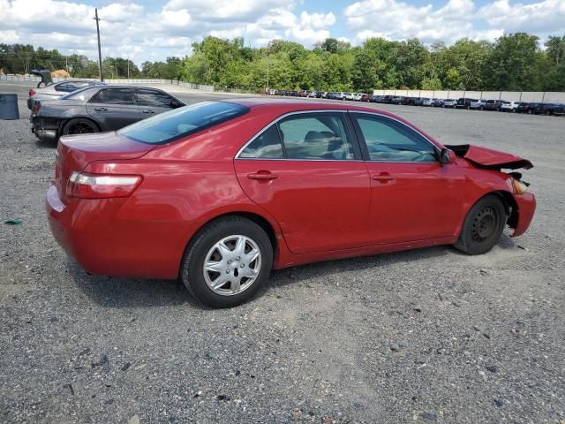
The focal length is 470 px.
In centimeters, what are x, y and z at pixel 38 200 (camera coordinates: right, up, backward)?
(-339, 15, -652)

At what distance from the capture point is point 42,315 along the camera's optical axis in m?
3.42

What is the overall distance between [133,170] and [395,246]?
8.18ft

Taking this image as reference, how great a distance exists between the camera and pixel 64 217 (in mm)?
3240

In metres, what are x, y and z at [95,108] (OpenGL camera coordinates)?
(-4.32, 2.40, -10.85)

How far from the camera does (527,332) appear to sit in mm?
3502

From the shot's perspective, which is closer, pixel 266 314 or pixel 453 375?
pixel 453 375

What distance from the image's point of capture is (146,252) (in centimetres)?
327

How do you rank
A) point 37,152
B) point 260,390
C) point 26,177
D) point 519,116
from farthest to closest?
point 519,116 > point 37,152 > point 26,177 > point 260,390

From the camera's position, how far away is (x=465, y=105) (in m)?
55.6

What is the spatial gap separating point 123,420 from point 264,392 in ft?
2.53

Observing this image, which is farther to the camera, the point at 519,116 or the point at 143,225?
the point at 519,116

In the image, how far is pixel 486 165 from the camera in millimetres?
4793

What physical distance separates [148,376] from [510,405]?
6.91 ft

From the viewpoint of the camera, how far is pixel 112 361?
292cm

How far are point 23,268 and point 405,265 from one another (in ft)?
11.8

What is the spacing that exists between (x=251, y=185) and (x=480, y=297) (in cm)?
224

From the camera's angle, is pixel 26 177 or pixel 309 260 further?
pixel 26 177

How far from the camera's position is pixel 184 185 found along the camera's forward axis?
3262 millimetres

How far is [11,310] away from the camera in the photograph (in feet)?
11.4

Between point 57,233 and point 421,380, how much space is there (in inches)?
105

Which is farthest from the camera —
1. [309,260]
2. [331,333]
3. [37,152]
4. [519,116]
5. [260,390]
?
[519,116]

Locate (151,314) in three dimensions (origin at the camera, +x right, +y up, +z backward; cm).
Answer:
(-99, -77, -354)
